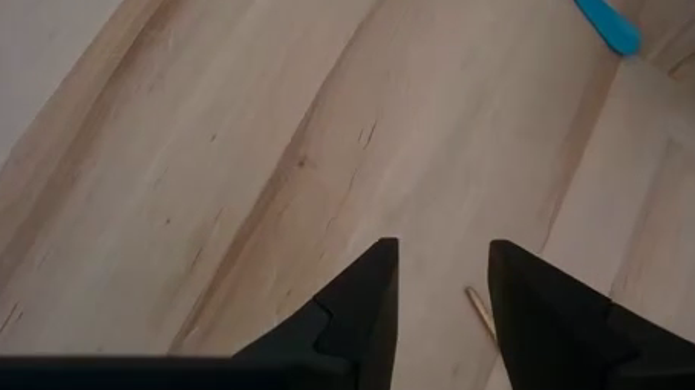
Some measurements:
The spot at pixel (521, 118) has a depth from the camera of 25.7cm.
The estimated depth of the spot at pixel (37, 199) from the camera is 21.4cm.
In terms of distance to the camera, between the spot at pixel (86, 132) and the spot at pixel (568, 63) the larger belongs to the spot at pixel (568, 63).
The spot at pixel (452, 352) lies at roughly 23.9cm from the camera.
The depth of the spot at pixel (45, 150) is 21.6cm.
